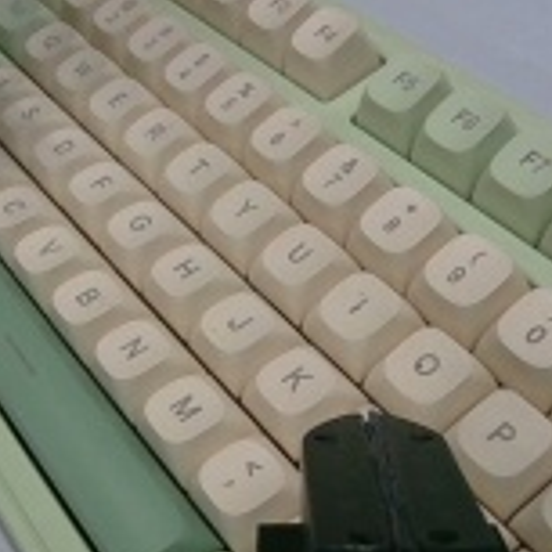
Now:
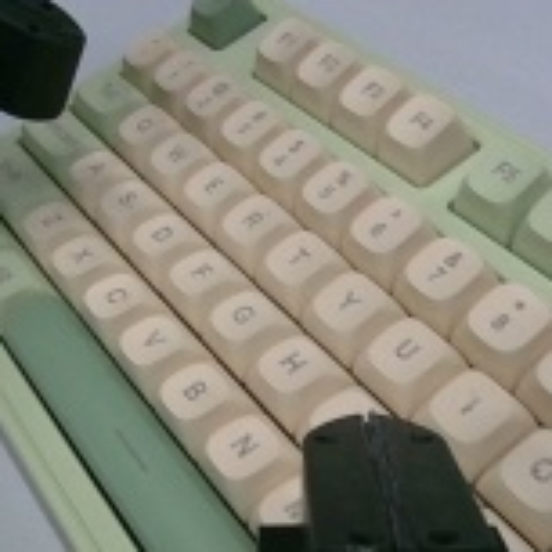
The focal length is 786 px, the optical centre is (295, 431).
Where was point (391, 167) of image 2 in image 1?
[299, 83]
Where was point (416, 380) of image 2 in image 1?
[308, 283]
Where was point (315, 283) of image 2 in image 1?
[214, 192]
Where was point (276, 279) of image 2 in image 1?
[175, 190]
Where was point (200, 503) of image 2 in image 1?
[88, 405]
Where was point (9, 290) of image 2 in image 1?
out of view
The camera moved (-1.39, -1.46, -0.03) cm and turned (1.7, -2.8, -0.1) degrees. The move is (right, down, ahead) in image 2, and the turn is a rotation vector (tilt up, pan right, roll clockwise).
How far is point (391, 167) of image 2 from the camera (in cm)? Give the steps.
Match in image 1: (299, 83)
Lens distortion: small
Corrected for the turn = (299, 83) rotated by (-1.7, 2.8, 0.1) degrees = (338, 110)
Disparity in y = 110 - 167 = -57 px
Pixels from centre = 110 - 431 = -321 px
Depth = (focal length × move down - pixels from centre × move ahead) / disparity = (786 × (-1.46) - (-321) × (-0.03)) / (-57) = (-1147.56 - 9.63) / (-57) = -1157.19 / (-57) = 20.3 cm
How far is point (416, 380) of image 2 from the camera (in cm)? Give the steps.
Match in image 1: (308, 283)
Lens distortion: small
Corrected for the turn = (308, 283) rotated by (-1.7, 2.8, 0.1) degrees = (347, 307)
Disparity in y = 307 - 380 = -73 px
Pixels from centre = 307 - 431 = -124 px
Depth = (focal length × move down - pixels from centre × move ahead) / disparity = (786 × (-1.46) - (-124) × (-0.03)) / (-73) = (-1147.56 - 3.72) / (-73) = -1151.28 / (-73) = 15.8 cm
